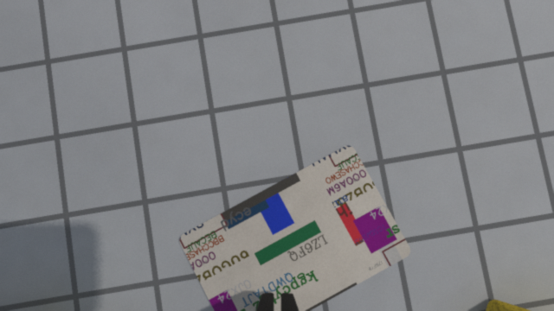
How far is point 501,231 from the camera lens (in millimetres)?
124

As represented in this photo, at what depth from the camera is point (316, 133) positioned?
12.8cm

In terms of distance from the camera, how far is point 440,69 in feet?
0.423

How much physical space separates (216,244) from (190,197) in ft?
0.077

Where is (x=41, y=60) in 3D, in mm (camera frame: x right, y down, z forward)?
(-107, -43, 131)

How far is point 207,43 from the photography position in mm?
131

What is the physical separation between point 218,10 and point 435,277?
5.98 inches

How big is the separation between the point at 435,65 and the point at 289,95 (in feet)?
0.220

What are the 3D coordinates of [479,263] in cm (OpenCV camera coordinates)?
(8.6, 4.6, 12.3)

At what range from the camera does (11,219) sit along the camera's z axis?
0.414 feet

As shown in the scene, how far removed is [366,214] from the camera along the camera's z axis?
124mm

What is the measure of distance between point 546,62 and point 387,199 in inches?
3.73

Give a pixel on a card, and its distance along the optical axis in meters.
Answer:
(298, 238), 0.124 meters

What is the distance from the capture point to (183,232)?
0.125 metres

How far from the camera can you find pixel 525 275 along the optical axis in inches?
4.84
